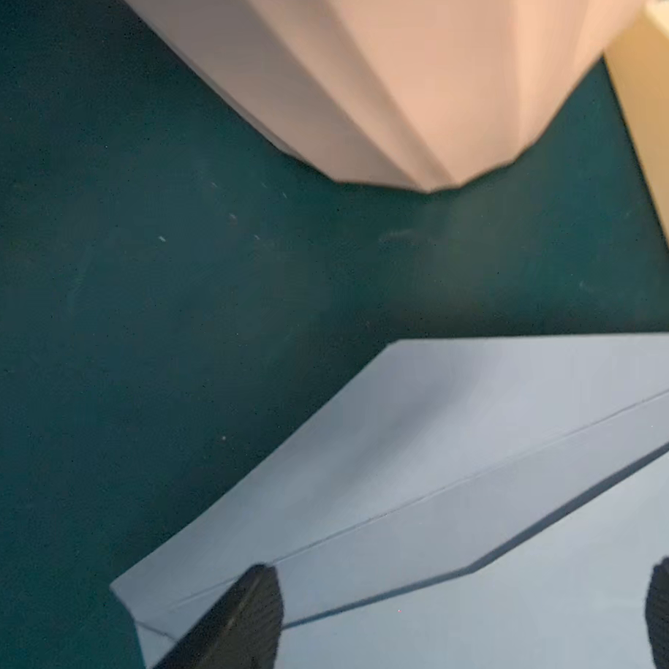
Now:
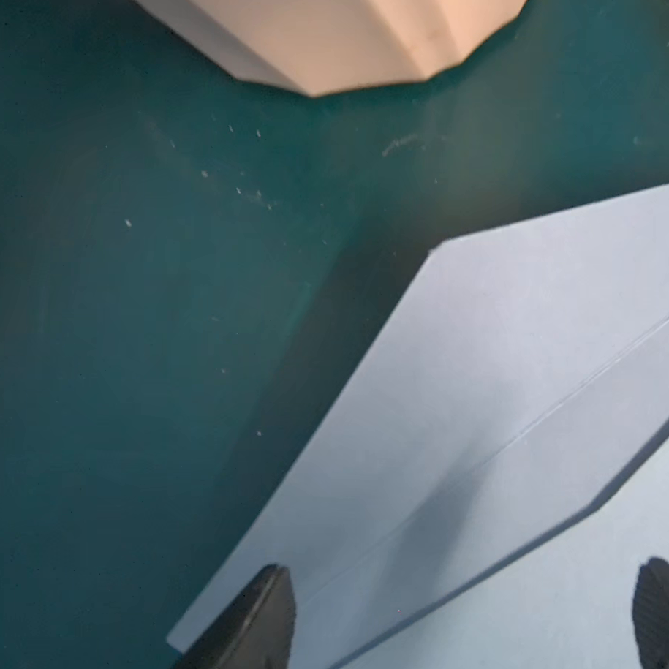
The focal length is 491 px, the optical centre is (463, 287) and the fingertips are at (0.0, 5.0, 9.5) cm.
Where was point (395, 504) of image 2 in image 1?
[317, 525]
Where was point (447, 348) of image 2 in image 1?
[385, 418]
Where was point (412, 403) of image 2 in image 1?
[349, 451]
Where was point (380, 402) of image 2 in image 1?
[325, 445]
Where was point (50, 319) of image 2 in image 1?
[78, 300]
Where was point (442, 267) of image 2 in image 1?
[395, 359]
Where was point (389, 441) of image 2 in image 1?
[324, 475]
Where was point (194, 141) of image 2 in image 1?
[232, 188]
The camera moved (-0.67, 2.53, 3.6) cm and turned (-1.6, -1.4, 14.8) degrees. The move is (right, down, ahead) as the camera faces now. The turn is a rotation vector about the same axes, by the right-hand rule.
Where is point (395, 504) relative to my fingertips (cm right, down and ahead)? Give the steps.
Match in image 1: (317, 525)
Lens distortion: small, but non-square pixels can throw off triangulation
Depth by eye ~ 13.6 cm
Right of the camera ~ -1.9 cm
Down from the camera ~ 5.6 cm
From the fingertips = (right, down, depth) - fingertips = (-1.9, 5.6, 13.6) - (0.0, 5.0, 9.5) = (-1.9, 0.6, 4.1) cm
Is that point where the fingertips would close? no
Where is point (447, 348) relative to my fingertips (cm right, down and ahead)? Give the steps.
Match in image 1: (385, 418)
Lens distortion: small, but non-square pixels can throw off triangulation
Depth by eye ~ 14.1 cm
Right of the camera ~ -0.5 cm
Down from the camera ~ 1.6 cm
From the fingertips = (right, down, depth) - fingertips = (-0.5, 1.6, 14.1) - (0.0, 5.0, 9.5) = (-0.5, -3.4, 4.6) cm
Is that point where the fingertips would close? no
